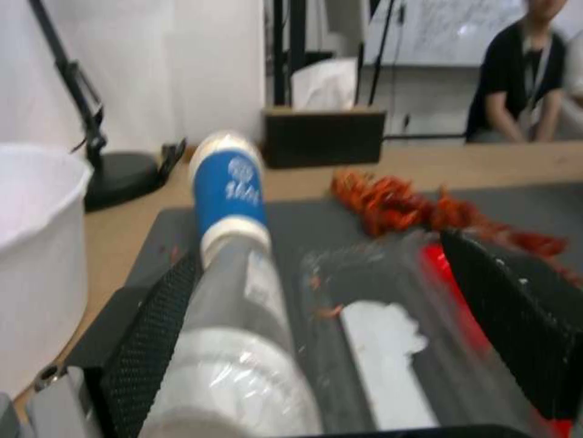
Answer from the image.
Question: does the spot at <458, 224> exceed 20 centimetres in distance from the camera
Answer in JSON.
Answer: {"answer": true}

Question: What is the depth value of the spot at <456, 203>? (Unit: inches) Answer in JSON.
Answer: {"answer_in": 14.4}

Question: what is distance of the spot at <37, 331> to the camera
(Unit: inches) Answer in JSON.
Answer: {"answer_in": 7.6}

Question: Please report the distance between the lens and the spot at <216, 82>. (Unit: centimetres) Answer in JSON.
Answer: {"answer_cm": 55.3}

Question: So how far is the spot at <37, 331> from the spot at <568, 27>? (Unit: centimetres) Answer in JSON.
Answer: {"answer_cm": 348.7}

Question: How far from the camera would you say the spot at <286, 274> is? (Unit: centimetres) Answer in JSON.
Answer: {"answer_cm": 30.1}

